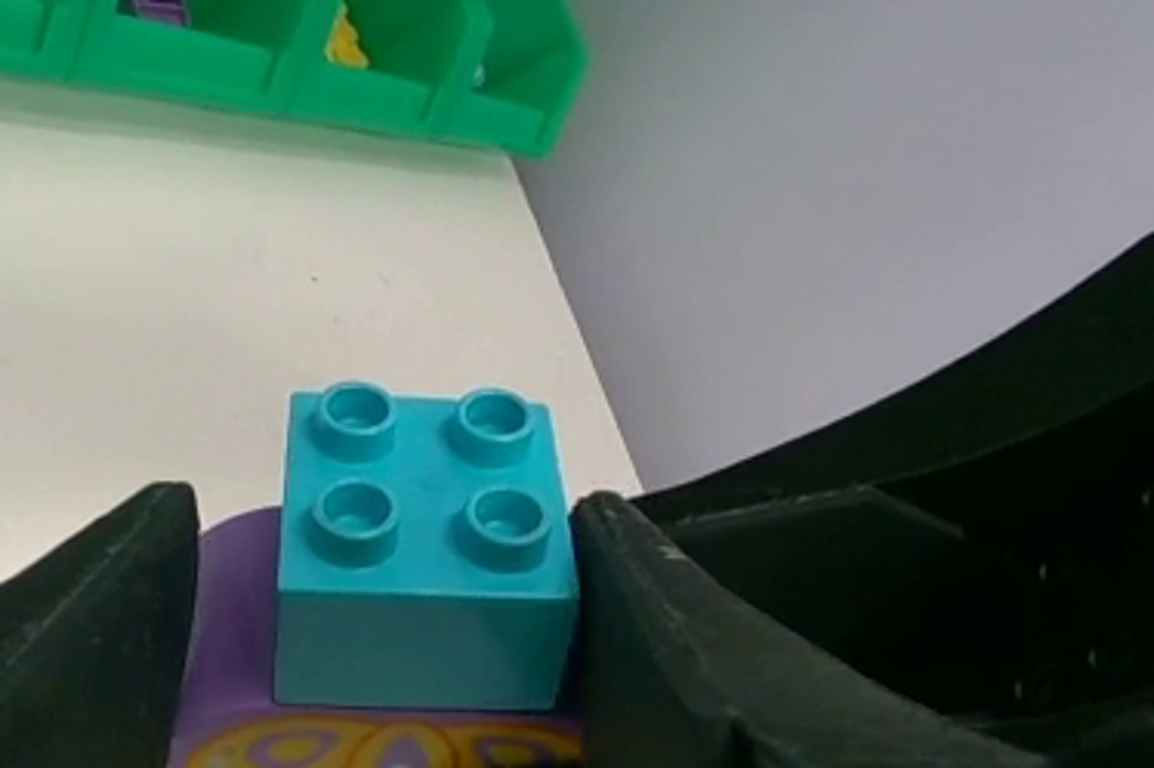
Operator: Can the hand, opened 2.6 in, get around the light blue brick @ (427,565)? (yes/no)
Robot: yes
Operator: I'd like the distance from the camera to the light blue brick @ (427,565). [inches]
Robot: 4.9 in
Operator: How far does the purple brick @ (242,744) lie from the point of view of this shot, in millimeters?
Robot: 134 mm
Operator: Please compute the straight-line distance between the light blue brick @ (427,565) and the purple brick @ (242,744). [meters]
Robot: 0.032 m
